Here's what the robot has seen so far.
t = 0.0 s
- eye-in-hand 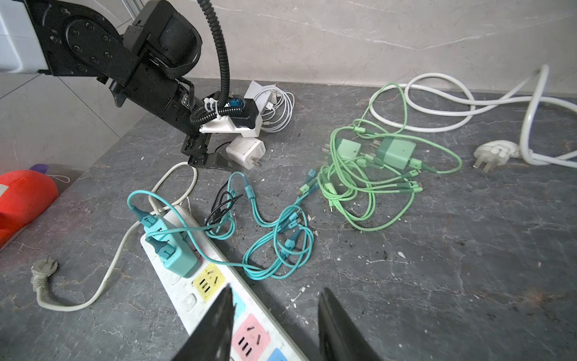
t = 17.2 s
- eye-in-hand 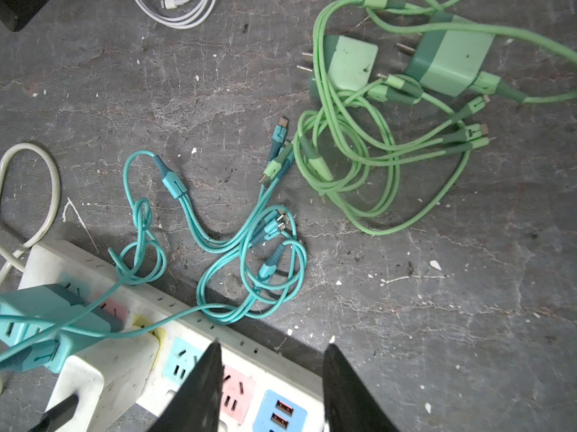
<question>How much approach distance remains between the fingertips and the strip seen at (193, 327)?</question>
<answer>Approximately 3.1 inches.</answer>
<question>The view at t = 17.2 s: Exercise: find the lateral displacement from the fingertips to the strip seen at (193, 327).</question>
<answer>Left: 2.5 inches.</answer>
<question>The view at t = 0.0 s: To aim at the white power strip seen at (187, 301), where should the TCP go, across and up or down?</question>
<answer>Left: 4.3 inches / down: 6.0 inches.</answer>
